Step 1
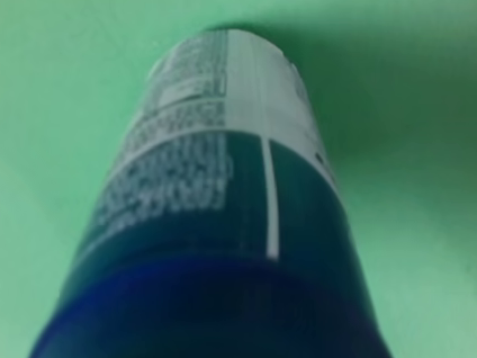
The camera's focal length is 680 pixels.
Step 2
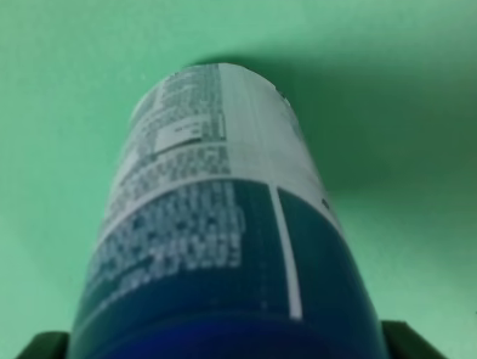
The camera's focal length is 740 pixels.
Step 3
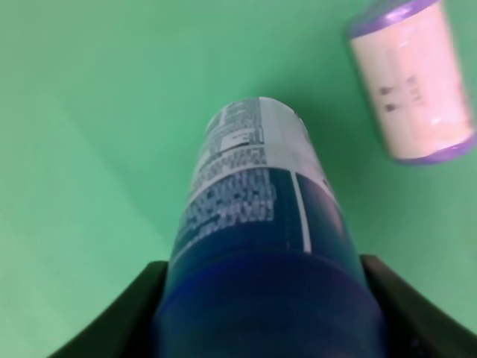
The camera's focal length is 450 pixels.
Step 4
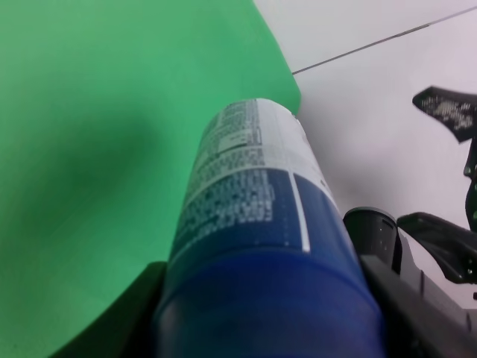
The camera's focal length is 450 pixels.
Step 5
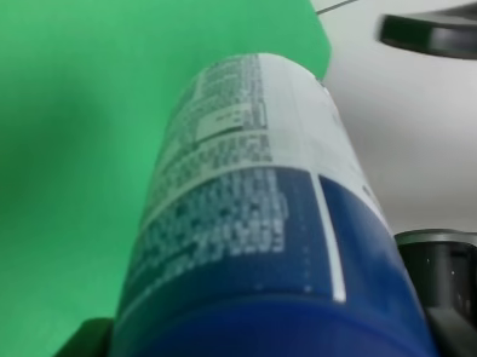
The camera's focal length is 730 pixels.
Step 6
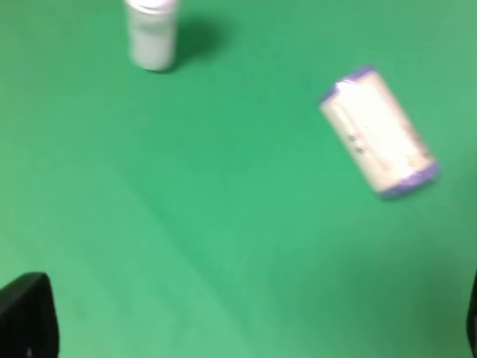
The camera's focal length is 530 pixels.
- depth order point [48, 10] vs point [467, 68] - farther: point [467, 68]
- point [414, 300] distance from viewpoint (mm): 521
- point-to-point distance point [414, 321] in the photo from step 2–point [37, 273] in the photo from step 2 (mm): 129
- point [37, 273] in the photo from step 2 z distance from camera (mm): 246
